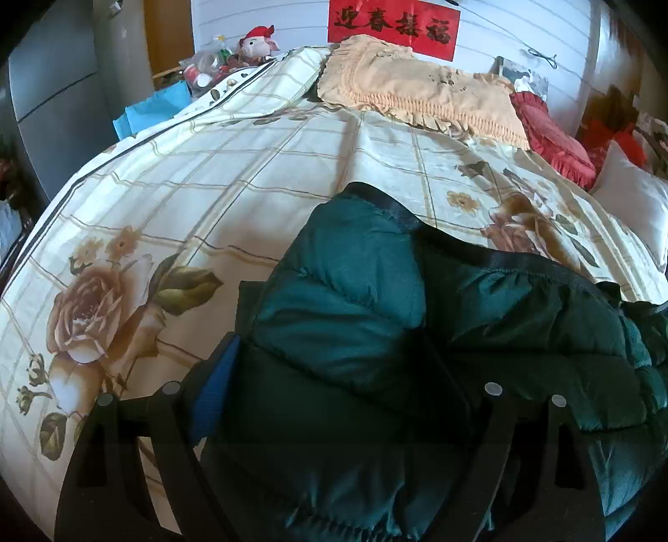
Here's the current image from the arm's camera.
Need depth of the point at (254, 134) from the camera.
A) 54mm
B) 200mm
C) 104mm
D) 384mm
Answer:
D
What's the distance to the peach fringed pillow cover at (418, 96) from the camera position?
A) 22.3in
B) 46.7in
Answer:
A
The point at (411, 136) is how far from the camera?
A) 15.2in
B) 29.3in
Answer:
A
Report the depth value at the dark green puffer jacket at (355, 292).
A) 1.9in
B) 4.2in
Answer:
B
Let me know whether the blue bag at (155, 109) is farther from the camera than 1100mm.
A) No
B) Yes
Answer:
A
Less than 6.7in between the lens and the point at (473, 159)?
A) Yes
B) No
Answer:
B
